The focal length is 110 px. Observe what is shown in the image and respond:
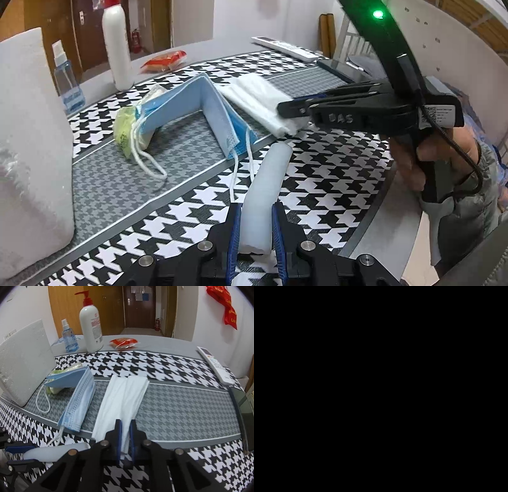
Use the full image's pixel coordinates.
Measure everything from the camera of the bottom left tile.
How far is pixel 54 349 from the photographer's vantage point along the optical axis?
0.39 meters

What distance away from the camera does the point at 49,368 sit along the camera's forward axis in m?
0.24

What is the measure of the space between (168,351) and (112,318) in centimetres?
228.5

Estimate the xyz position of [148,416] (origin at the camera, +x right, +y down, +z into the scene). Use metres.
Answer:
(0.030, 0.038, 0.144)

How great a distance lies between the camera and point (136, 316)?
2956mm

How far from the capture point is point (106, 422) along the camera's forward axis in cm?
13.0

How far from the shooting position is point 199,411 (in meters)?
0.14

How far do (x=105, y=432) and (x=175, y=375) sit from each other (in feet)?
0.58

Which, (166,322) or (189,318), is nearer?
(189,318)

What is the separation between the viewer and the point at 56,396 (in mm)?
180

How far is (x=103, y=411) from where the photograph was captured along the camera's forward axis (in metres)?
0.14

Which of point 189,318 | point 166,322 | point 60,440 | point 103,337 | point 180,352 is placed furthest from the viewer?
point 166,322

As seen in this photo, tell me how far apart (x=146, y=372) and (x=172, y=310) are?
2609 mm

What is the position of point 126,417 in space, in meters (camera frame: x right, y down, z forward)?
(0.000, 0.037, 0.131)

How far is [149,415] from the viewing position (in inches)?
5.71

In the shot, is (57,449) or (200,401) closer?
(57,449)

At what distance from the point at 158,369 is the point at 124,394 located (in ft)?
0.35
